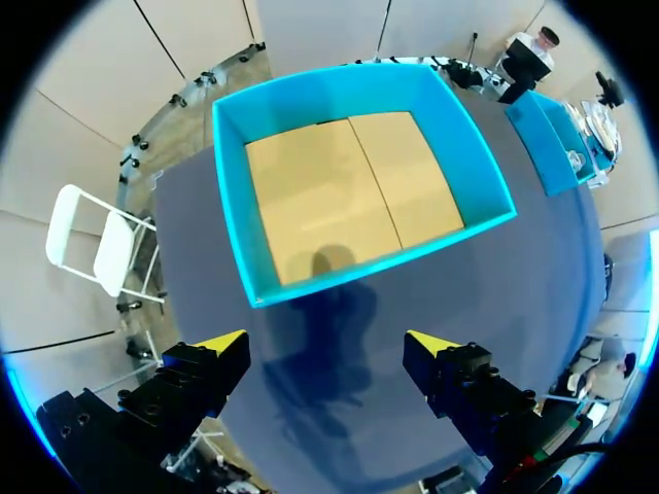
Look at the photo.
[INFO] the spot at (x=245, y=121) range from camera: 30 cm.
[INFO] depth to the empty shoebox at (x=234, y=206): 23 cm.
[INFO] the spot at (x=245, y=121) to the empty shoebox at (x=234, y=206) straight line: 18 cm.
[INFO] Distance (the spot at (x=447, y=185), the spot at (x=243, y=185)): 37 cm.
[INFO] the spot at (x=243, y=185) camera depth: 30 cm.
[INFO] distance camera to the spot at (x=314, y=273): 35 cm.
